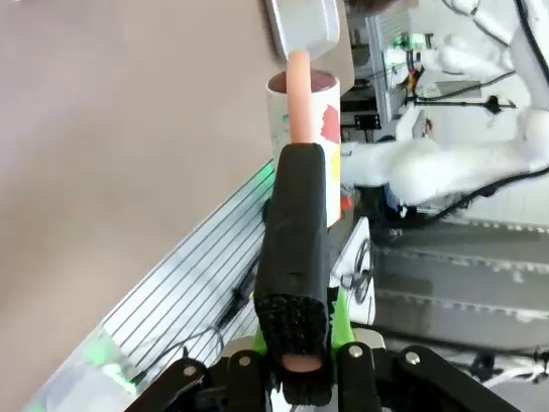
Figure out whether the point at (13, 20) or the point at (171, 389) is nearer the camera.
the point at (171, 389)
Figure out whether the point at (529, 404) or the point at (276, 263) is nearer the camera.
the point at (276, 263)
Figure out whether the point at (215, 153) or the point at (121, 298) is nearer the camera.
the point at (121, 298)
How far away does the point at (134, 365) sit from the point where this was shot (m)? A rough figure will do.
0.59 meters
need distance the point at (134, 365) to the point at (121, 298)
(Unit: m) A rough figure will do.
0.26 meters
